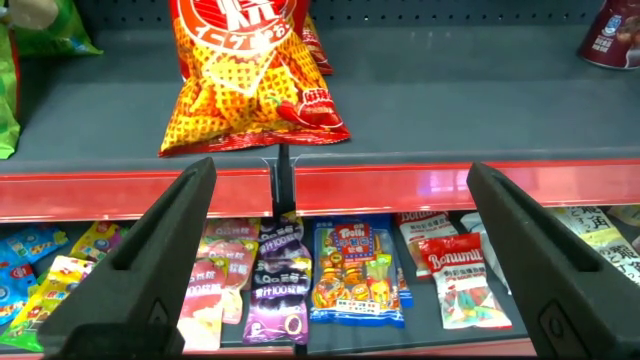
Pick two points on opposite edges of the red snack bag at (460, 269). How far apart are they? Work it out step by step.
Physical span ≈ 17.1 cm
Opposite edges: (450, 236), (477, 326)
Apparent span = sqrt((477 - 450)^2 + (326 - 236)^2) = 94 px
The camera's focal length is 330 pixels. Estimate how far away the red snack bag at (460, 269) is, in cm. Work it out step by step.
Distance from the camera = focal length * physical span / apparent span = 330 * 17.1 / 94 = 60.0 cm
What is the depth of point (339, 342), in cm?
56.0
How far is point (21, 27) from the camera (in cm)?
35.4
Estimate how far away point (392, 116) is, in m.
0.312
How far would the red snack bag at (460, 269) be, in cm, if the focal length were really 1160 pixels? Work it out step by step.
Distance from the camera = focal length * physical span / apparent span = 1160 * 17.1 / 94 = 211.0 cm
